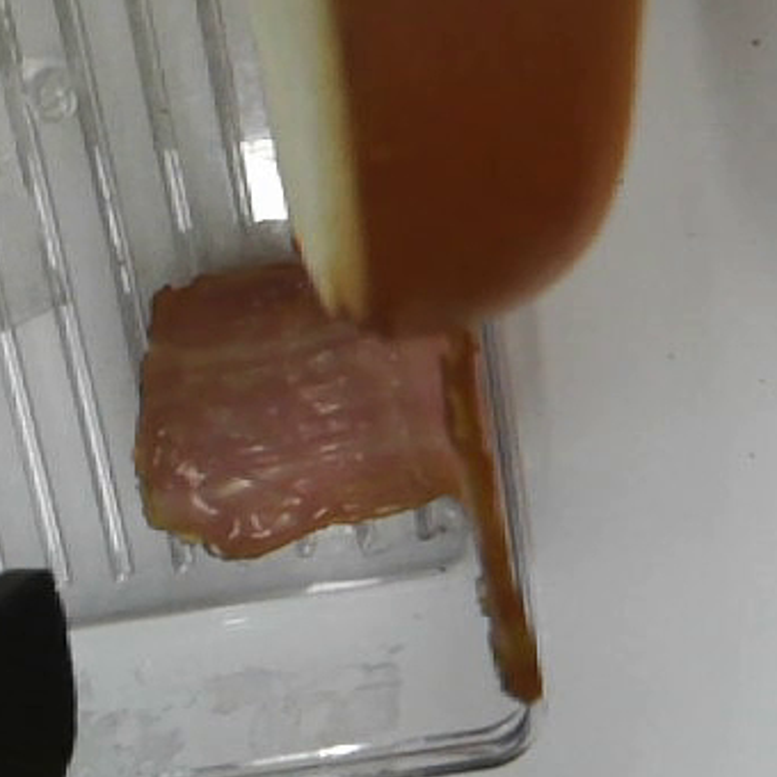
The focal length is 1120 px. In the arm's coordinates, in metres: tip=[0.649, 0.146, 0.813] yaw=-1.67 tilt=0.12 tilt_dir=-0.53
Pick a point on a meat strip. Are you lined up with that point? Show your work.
Meat strip: pixel (298, 433)
Going straight down, the gripper lands at: (471, 464)
Error right in the image ≈ -0.027 m
Error up in the image ≈ 0.001 m
Image right, in the arm's axes = (cos(yaw), sin(yaw)) = (cos(-1.67), sin(-1.67)) = (-0.099, -0.995)
Image up, in the arm's axes = (-sin(yaw), cos(yaw)) = (0.995, -0.099)
Move = error right × image right + error up × image up = -0.027 × (-0.099, -0.995) + 0.001 × (0.995, -0.099) = (0.004, 0.027) m
Target = tip + move = (0.649, 0.146) + (0.004, 0.027) = (0.653, 0.173) m
Distance to move = √(0.004² + 0.027²) = 0.027 m
Lined up (within 0.02 m)? 0.027 ≥ 0.02, so no
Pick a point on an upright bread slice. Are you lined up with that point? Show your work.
Upright bread slice: pixel (458, 55)
Going straight down, the gripper lands at: (471, 464)
Error right in the image ≈ -0.006 m
Error up in the image ≈ 0.061 m
Image right, in the arm's axes = (cos(yaw), sin(yaw)) = (cos(-1.67), sin(-1.67)) = (-0.099, -0.995)
Image up, in the arm's axes = (-sin(yaw), cos(yaw)) = (0.995, -0.099)
Move = error right × image right + error up × image up = -0.006 × (-0.099, -0.995) + 0.061 × (0.995, -0.099) = (0.061, 0.000) m
Target = tip + move = (0.649, 0.146) + (0.061, 0.000) = (0.710, 0.146) m
Distance to move = √(0.061² + 0.000²) = 0.061 m
Lined up (within 0.02 m)? 0.061 ≥ 0.02, so no
